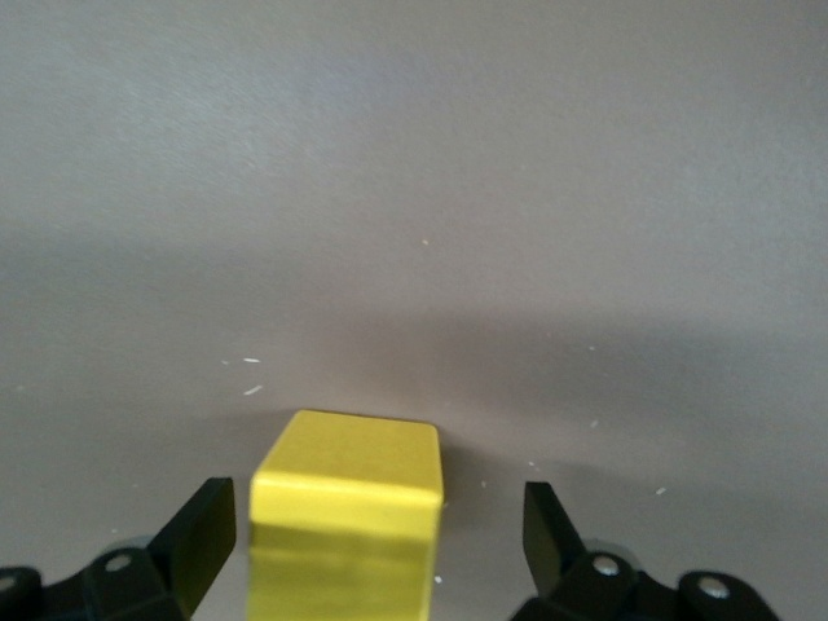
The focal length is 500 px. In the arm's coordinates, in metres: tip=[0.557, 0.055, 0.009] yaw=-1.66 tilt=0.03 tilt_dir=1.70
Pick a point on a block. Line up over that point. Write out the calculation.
Block: pixel (347, 502)
Going straight down, the gripper lands at: (384, 494)
Gap right in the image ≈ -0.006 m
Gap up in the image ≈ 0.014 m
Image right, in the arm's axes = (cos(yaw), sin(yaw)) = (cos(-1.66), sin(-1.66)) = (-0.089, -0.996)
Image up, in the arm's axes = (-sin(yaw), cos(yaw)) = (0.996, -0.089)
Move = gap right · image right + gap up · image up = -0.006 · (-0.089, -0.996) + 0.014 · (0.996, -0.089) = (0.014, 0.005) m
Goal = tip + move = (0.557, 0.055) + (0.014, 0.005) = (0.571, 0.060) m
Distance to move = √(0.014² + 0.005²) = 0.015 m
Already lined up (within 0.02 m)? 0.015 < 0.02, so yes
